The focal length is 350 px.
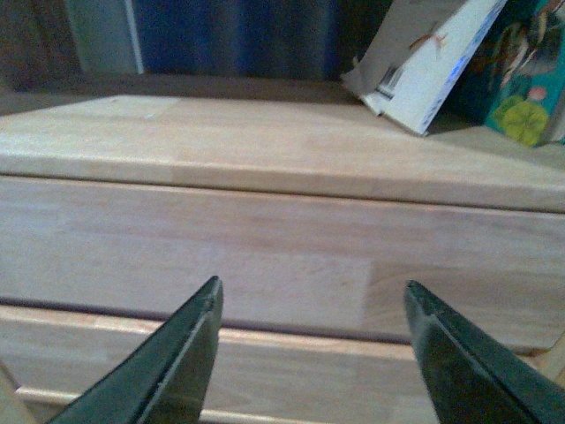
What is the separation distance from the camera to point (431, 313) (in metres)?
0.084

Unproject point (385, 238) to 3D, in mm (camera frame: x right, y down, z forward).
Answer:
(74, 16, 253)

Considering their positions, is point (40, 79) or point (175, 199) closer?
point (175, 199)

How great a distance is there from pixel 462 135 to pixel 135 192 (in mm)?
272

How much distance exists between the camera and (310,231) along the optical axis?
256mm

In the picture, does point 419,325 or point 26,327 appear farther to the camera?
point 26,327

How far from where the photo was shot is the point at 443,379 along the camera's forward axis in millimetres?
80

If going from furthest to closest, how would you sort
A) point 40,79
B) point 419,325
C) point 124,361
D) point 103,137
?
1. point 40,79
2. point 103,137
3. point 419,325
4. point 124,361

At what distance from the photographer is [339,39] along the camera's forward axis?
543 millimetres

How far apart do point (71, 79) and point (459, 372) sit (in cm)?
55.0

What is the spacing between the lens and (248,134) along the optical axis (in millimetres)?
295

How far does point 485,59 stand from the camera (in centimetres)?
31.6

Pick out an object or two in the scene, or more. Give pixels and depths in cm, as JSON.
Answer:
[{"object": "teal cover", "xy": [520, 79], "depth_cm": 28.1}, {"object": "leaning book", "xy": [425, 66], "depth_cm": 30.0}]

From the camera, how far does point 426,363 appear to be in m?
0.087

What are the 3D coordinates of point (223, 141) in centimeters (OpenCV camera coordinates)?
(-4.6, -5.9, 27.8)

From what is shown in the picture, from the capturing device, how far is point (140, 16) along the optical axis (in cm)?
55.3

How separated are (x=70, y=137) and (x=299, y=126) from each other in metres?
0.190

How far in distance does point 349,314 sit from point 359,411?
0.479 feet
